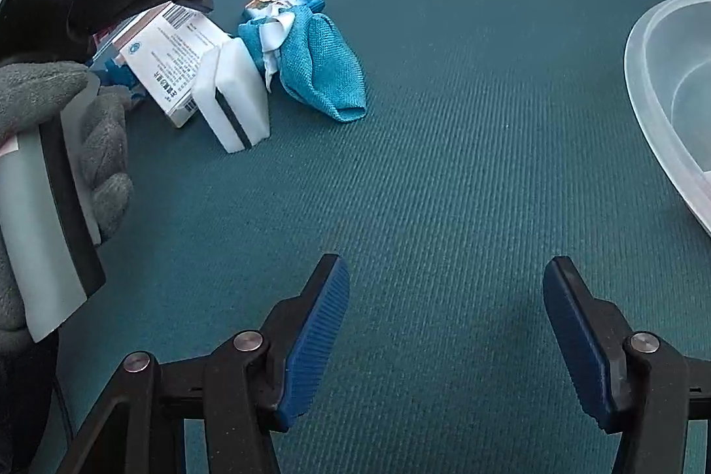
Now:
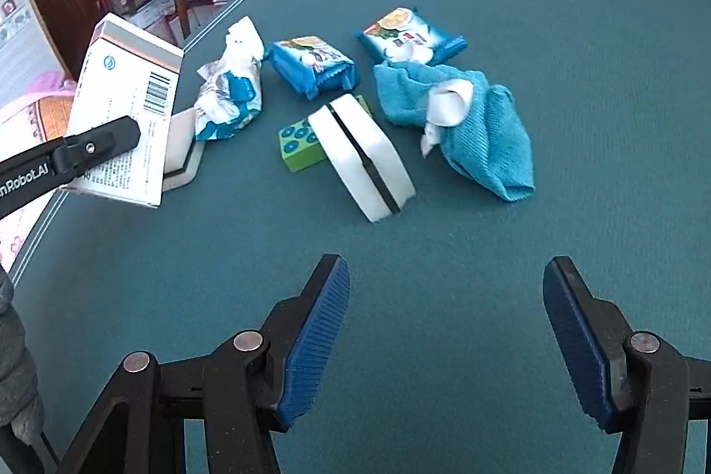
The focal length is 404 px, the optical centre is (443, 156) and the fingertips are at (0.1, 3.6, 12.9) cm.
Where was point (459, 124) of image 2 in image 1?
[282, 47]
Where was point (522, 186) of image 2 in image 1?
[355, 107]
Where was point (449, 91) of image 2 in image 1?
[273, 20]
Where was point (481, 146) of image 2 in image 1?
[304, 67]
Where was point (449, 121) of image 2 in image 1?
[273, 45]
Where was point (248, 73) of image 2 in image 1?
[141, 59]
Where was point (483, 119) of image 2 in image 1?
[305, 43]
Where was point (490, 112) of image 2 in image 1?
[311, 36]
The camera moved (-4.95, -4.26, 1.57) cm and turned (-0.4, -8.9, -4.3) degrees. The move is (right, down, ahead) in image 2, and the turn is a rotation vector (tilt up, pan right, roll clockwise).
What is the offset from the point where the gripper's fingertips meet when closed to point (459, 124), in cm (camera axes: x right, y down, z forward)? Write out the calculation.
Same point in image 1: (282, 47)
Lens distortion: too large to triangulate
Depth ≈ 16.7 cm
Right of the camera = (x − centre x) × depth / focal length = (459 − 443) × 16.7 / 404 = 0.7 cm
Down from the camera = (y − centre y) × depth / focal length = (124 − 156) × 16.7 / 404 = -1.3 cm
Offset = (right, down, depth) − fingertips = (0.7, -1.3, 16.7) − (0.1, 3.6, 12.9) = (0.6, -4.9, 3.8) cm
Would closing now pinch that exact spot? no
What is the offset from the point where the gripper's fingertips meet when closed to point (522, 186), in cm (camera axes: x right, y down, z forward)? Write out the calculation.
Same point in image 1: (355, 107)
Lens distortion: small
Corrected for the turn = (355, 107) rotated by (0.4, 8.9, 4.3) degrees = (423, 101)
Disparity in x = 423 − 522 = -99 px
Pixels from centre = 423 − 443 = -20 px
Depth = (focal length × move right − pixels from centre × move ahead) / disparity = (404 × (-4.95) − (-20) × 1.57) / (-99) = (-1999.8 − (-31.4)) / (-99) = -1968.4 / (-99) = 19.9 cm
Right of the camera = (x − centre x) × depth / focal length = (522 − 443) × 19.9 / 404 = 3.9 cm
Down from the camera = (y − centre y) × depth / focal length = (186 − 156) × 19.9 / 404 = 1.5 cm
Offset = (right, down, depth) − fingertips = (3.9, 1.5, 19.9) − (0.1, 3.6, 12.9) = (3.8, -2.1, 7.0) cm
Would closing now pinch that exact spot? no
